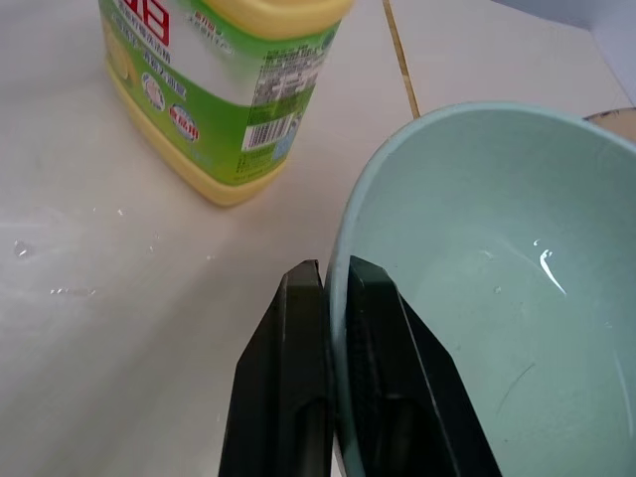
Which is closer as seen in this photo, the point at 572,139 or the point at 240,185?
the point at 572,139

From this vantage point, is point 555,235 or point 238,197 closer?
point 555,235

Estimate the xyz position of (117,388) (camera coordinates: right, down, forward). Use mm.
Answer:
(-84, 64, 167)

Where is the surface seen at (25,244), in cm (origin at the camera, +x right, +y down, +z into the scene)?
(-13.3, 0.3, 17.9)

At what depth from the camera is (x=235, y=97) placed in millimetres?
149

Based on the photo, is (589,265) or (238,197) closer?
(589,265)

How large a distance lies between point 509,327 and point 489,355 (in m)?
0.014

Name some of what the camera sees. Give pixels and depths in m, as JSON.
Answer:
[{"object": "bowl", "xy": [497, 289], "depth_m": 0.142}]

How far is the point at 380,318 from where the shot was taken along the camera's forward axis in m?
0.069

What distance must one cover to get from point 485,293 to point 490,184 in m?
0.039

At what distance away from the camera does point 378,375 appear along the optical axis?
0.060 metres

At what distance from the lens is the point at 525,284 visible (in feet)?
0.477

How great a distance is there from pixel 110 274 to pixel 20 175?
0.220 feet

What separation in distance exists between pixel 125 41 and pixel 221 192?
77mm

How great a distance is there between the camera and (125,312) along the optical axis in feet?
0.592

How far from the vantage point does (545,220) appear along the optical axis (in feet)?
0.474

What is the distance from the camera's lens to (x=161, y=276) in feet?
0.627

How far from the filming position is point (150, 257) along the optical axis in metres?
0.193
